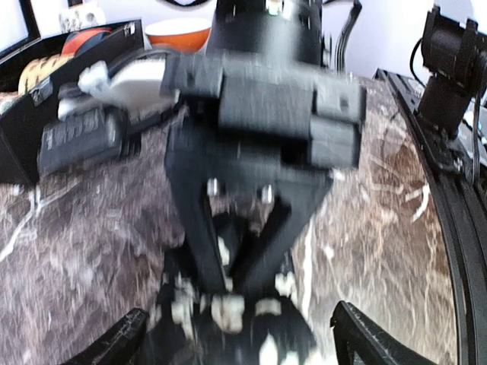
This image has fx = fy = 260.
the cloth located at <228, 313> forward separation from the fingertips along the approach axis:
1.6 centimeters
